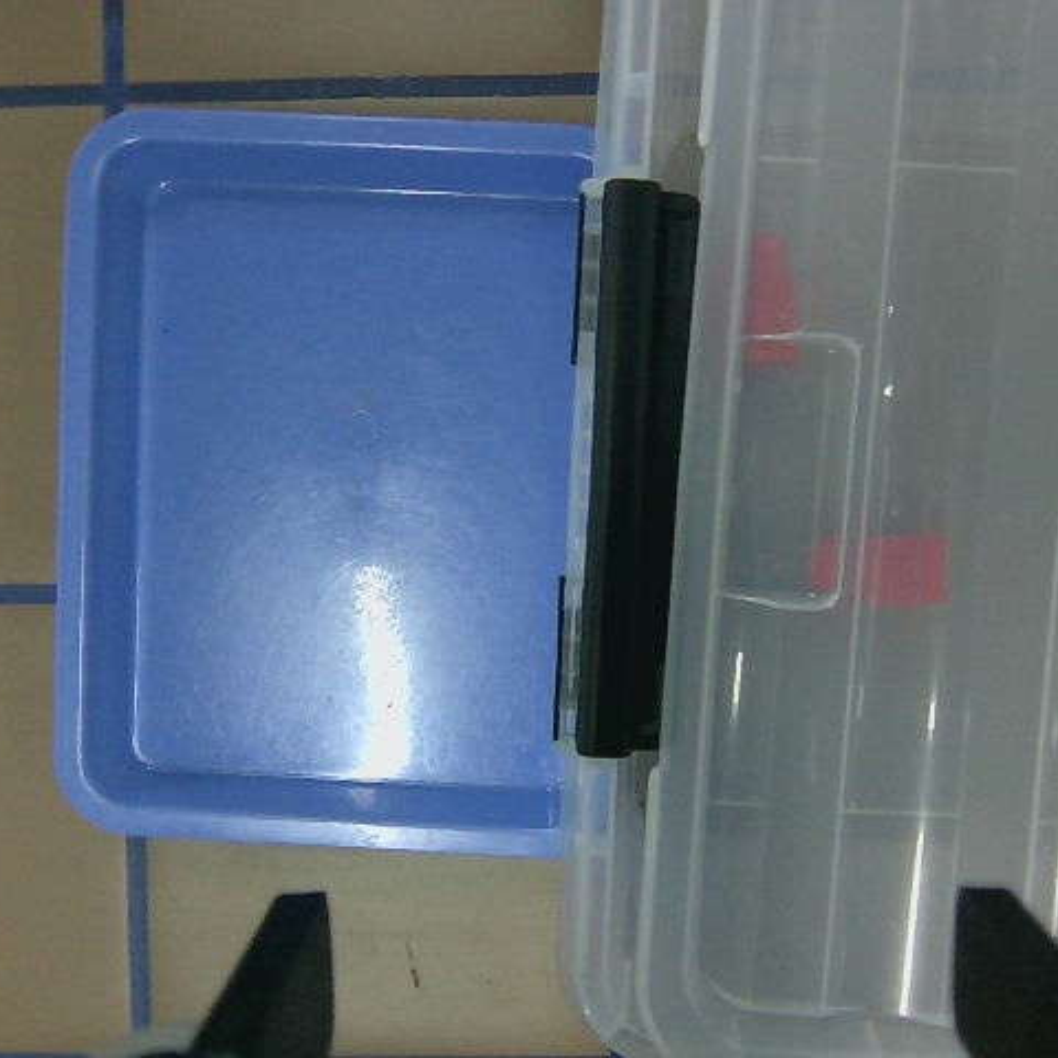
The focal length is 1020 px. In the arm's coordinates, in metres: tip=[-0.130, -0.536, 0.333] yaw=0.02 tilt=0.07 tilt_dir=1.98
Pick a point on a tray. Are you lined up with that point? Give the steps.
Tray: at (344, 486)
Where the gripper would land: (623, 696)
Offset right in the picture ≈ -0.127 m
Offset up in the picture ≈ 0.067 m
Picture right, in the arm's axes = (cos(yaw), sin(yaw)) = (cos(0.02), sin(0.02)) = (1.000, 0.020)
Picture up, in the arm's axes = (-sin(yaw), cos(yaw)) = (-0.020, 1.000)
Move = offset right × picture right + offset up × picture up = -0.127 × (1.000, 0.020) + 0.067 × (-0.020, 1.000) = (-0.128, 0.064) m
Goal = tip + move = (-0.130, -0.536) + (-0.128, 0.064) = (-0.258, -0.472) m
Distance to move = √((-0.128)² + 0.064²) = 0.143 m
Lined up (within 0.02 m)? 0.143 ≥ 0.02, so no
